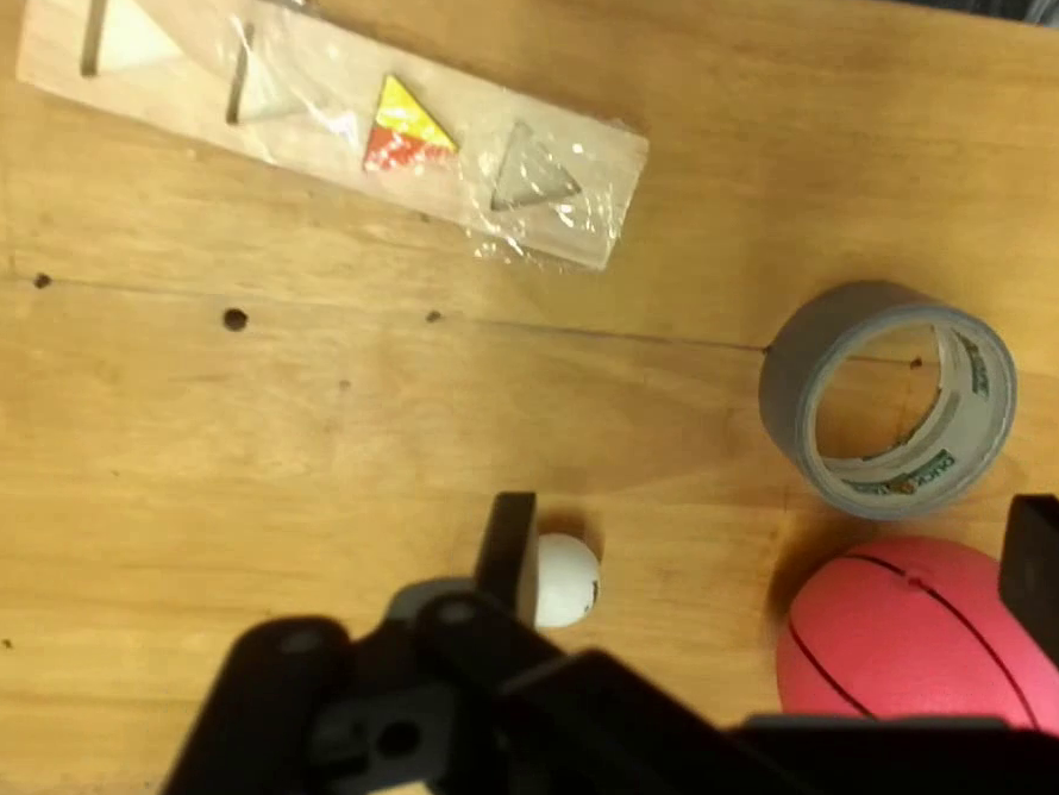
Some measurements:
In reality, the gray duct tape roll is 10.1 centimeters wide.
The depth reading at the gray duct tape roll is 37.1 centimeters.
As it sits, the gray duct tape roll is 4.8 centimeters tall.
